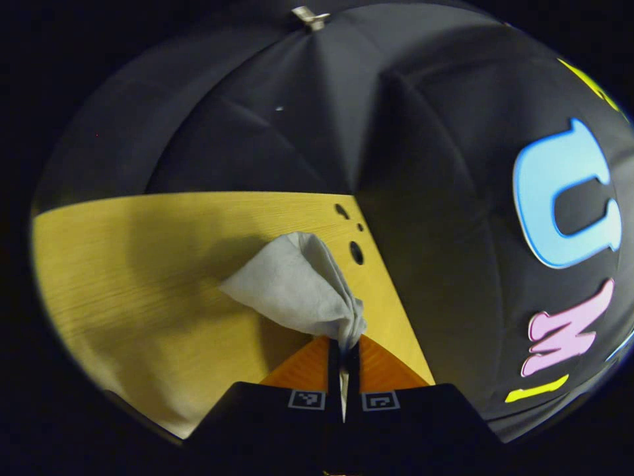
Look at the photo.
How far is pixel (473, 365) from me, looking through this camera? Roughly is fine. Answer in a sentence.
Looking through the camera, pixel (473, 365) is about 37 centimeters away.
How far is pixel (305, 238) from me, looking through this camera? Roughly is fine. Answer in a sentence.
Looking through the camera, pixel (305, 238) is about 14 centimeters away.
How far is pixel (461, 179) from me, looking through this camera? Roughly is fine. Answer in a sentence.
Looking through the camera, pixel (461, 179) is about 29 centimeters away.
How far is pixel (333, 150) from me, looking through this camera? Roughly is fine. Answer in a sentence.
Looking through the camera, pixel (333, 150) is about 42 centimeters away.
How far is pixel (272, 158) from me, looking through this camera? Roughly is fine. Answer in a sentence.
Looking through the camera, pixel (272, 158) is about 43 centimeters away.
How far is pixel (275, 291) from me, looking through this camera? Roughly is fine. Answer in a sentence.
Looking through the camera, pixel (275, 291) is about 12 centimeters away.
